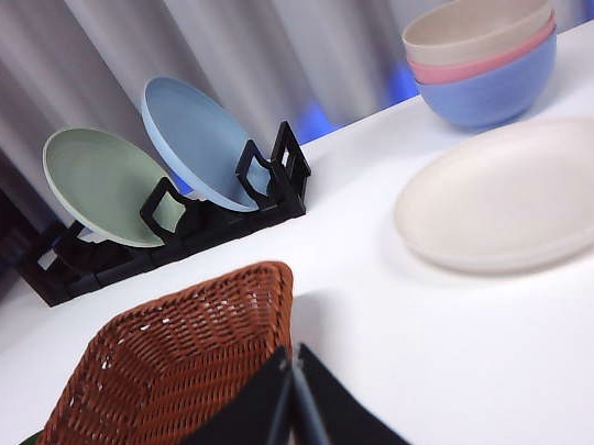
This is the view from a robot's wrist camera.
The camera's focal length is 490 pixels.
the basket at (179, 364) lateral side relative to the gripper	left
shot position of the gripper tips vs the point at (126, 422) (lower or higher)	higher
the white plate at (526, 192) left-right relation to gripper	right
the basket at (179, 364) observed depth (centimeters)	44.6
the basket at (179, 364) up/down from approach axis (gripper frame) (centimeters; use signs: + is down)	17.5
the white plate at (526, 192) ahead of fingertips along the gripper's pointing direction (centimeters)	31.0
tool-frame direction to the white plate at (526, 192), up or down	down
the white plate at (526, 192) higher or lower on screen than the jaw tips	higher
